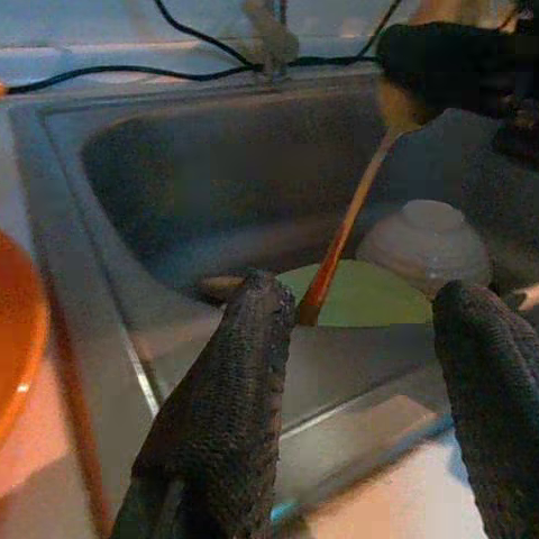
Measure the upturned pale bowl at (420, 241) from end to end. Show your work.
Physical size ~ 13.5 cm
Edge pixels: (382, 220), (490, 280)
Size in the image = sqrt((490 - 382)**2 + (280 - 220)**2) = 124 px
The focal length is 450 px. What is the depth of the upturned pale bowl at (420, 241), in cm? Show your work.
Distance from the camera = focal length * physical size / size in the image = 450 * 13.5 / 124 = 49.0 cm
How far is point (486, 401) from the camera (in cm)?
7.2
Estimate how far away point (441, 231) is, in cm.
48.0
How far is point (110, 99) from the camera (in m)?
0.398
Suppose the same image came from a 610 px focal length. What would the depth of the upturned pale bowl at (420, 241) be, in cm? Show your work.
Distance from the camera = focal length * physical size / size in the image = 610 * 13.5 / 124 = 66.4 cm
